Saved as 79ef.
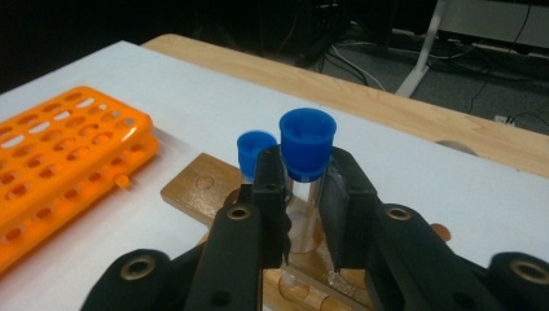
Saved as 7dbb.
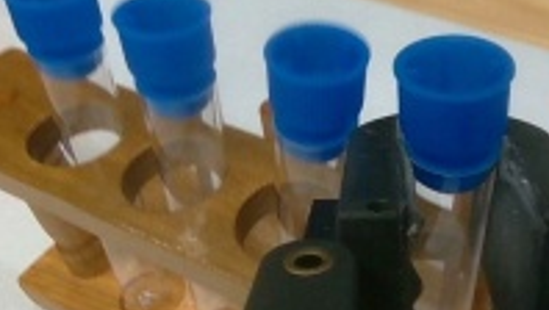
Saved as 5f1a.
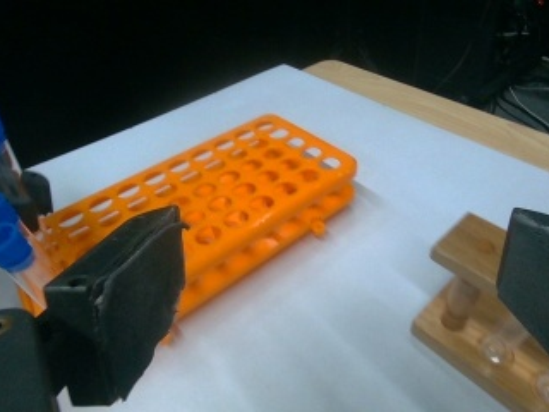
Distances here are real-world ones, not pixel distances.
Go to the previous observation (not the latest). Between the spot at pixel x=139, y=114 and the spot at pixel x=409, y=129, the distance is 0.093 m.
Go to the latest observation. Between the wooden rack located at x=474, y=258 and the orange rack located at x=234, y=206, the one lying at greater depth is the orange rack.
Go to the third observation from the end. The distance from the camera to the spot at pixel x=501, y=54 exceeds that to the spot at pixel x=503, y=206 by 1.428 m.
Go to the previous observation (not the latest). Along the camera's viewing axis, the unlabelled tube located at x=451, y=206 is 0.074 m out.
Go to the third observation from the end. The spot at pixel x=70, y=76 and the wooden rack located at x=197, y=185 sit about 0.410 m from each other.
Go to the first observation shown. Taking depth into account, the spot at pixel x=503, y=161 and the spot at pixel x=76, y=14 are 1.366 m apart.
